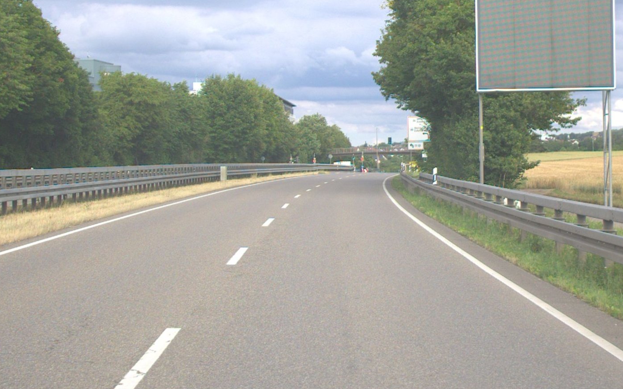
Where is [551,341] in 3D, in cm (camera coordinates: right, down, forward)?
(198, 120, 1257)

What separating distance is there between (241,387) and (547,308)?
602 cm

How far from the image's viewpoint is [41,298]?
15894 mm

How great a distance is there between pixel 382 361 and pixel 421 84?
195ft

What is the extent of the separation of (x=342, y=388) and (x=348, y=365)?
995 millimetres

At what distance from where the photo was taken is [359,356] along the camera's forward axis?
1153cm

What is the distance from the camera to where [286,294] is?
16.9 m

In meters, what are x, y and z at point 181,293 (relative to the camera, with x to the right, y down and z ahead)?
(-1.41, 1.07, 16.64)

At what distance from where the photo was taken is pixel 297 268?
805 inches

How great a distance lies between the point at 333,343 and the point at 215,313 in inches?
102

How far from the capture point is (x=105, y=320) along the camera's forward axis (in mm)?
13934

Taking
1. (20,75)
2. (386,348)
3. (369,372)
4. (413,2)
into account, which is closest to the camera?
(369,372)

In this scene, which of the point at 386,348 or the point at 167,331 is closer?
the point at 386,348

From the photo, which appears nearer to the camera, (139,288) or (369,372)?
(369,372)

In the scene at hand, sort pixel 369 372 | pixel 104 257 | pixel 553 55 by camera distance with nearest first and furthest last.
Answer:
pixel 369 372
pixel 104 257
pixel 553 55

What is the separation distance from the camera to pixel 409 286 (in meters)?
17.7

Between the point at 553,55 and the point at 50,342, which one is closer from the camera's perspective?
the point at 50,342

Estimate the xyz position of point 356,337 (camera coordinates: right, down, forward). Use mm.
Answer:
(374, 1183, 12694)

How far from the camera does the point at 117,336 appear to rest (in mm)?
12639

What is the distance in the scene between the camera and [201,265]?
67.1 ft

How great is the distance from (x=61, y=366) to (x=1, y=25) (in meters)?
67.4

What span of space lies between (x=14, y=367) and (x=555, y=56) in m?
30.3

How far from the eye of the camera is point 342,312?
14.7 m
